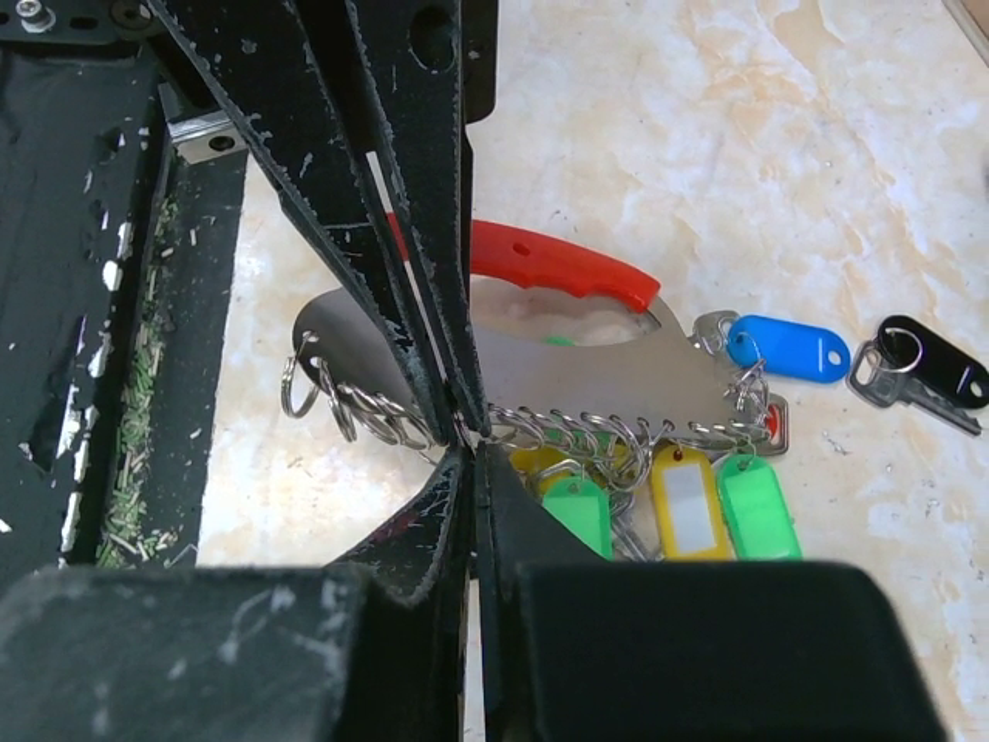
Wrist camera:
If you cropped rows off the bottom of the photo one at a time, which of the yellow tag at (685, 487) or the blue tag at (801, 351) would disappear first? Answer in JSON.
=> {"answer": "the yellow tag"}
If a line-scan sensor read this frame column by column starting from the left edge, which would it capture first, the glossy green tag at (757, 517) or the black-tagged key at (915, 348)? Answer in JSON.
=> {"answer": "the glossy green tag"}
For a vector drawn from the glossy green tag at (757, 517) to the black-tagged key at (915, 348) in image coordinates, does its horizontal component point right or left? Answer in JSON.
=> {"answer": "right"}
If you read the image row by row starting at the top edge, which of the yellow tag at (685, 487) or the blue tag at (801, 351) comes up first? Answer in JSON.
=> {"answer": "the blue tag"}
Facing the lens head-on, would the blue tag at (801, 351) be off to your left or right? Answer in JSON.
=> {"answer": "left"}
